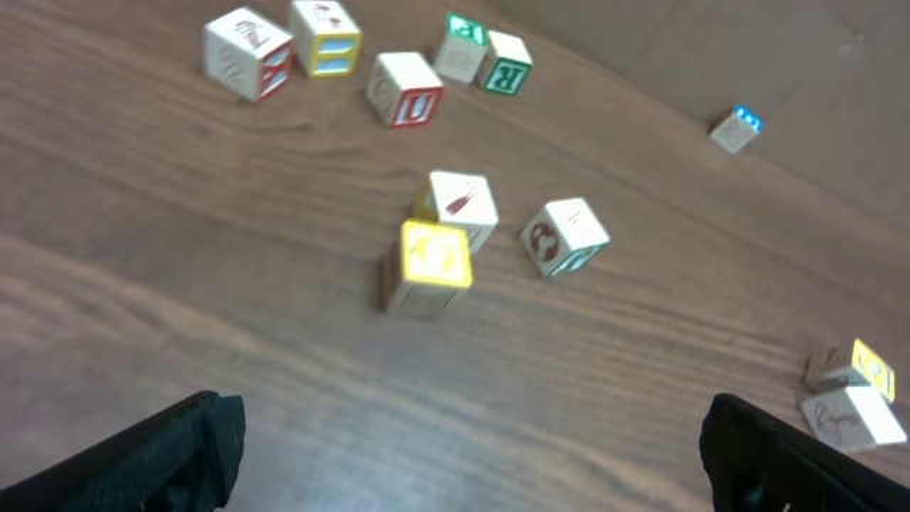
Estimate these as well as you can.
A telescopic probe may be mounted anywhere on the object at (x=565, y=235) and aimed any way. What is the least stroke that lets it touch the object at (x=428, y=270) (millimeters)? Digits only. 58
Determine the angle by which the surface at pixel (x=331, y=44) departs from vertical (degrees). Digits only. 2
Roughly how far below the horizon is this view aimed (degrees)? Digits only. 48
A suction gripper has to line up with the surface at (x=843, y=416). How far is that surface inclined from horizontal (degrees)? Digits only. 90
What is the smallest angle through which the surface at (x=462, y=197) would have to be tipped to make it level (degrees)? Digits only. 0
